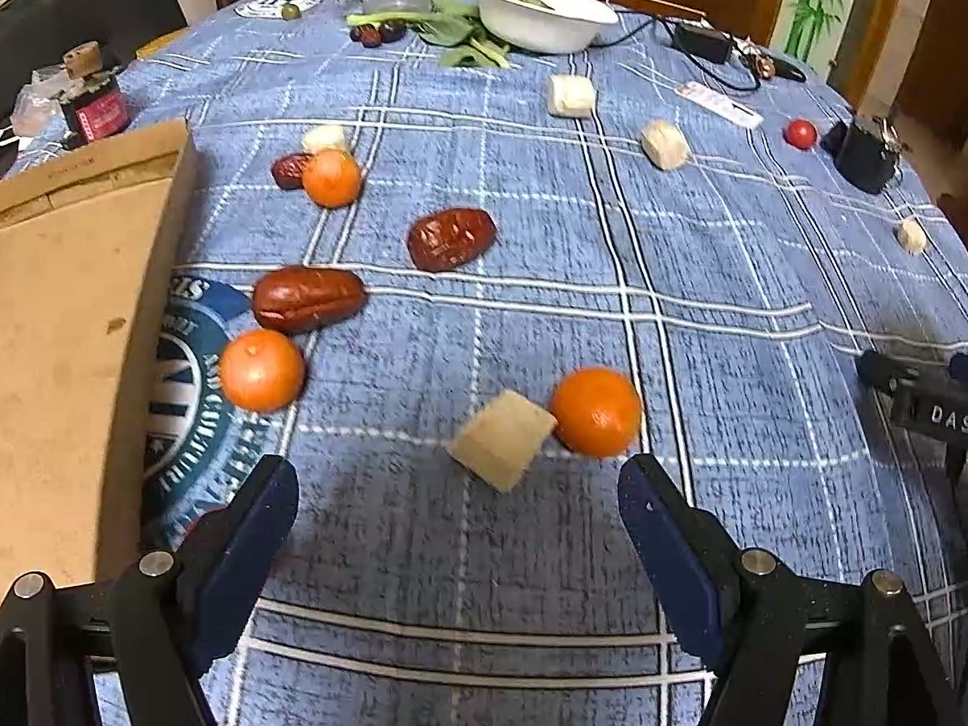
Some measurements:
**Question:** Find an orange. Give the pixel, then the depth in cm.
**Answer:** (596, 411), 16cm

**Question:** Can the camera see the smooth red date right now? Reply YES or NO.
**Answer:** YES.

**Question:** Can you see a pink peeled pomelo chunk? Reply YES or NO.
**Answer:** NO.

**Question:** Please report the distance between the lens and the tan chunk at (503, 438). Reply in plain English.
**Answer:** The tan chunk at (503, 438) sits about 15cm away.

